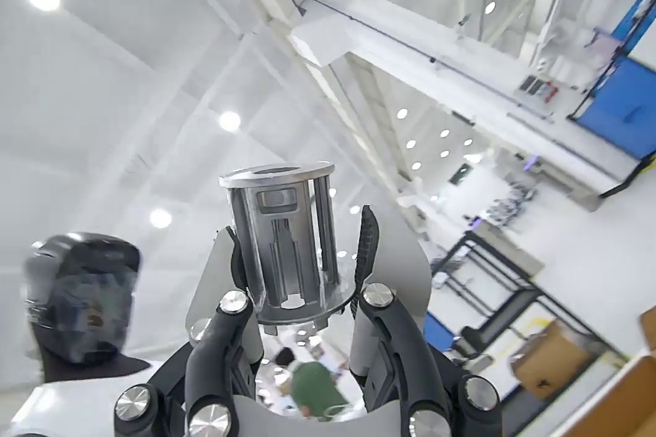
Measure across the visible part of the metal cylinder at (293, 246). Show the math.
True size ≈ 3.5 cm
Edge pixels: (242, 255), (335, 240)
Size in the image = √((335 − 242)² + (255 − 240)²) = 94 px
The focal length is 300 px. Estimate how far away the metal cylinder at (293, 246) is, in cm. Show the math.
Depth = focal length × true size / size in the image = 300 × 3.5 / 94 = 11.2 cm
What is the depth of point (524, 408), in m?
1.319
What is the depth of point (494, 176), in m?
5.272
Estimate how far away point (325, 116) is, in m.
4.386
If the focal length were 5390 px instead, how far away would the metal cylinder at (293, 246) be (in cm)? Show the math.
Depth = focal length × true size / size in the image = 5390 × 3.5 / 94 = 200.7 cm
